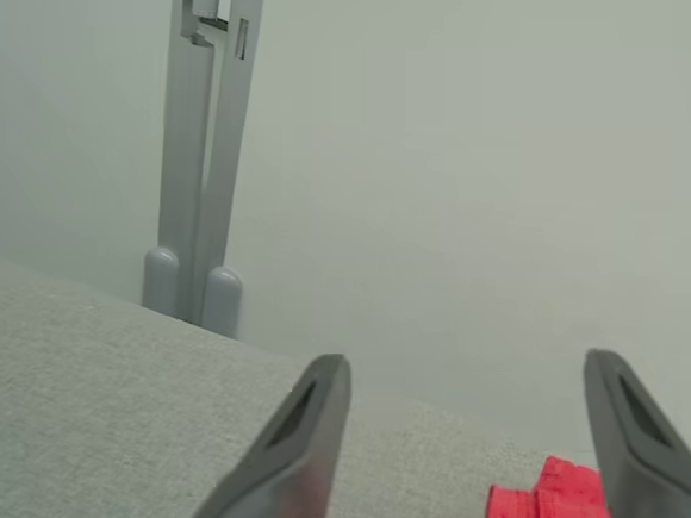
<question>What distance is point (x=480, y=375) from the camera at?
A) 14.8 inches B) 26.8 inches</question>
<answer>B</answer>
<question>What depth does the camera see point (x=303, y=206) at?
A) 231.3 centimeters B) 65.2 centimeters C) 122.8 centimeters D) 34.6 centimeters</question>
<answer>B</answer>
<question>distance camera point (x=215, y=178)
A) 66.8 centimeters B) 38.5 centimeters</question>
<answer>A</answer>
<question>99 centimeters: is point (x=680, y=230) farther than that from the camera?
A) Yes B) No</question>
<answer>B</answer>
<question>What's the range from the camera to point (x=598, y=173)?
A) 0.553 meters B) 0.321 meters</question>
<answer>A</answer>
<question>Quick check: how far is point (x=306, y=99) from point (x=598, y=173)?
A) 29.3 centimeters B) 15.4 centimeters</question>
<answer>A</answer>
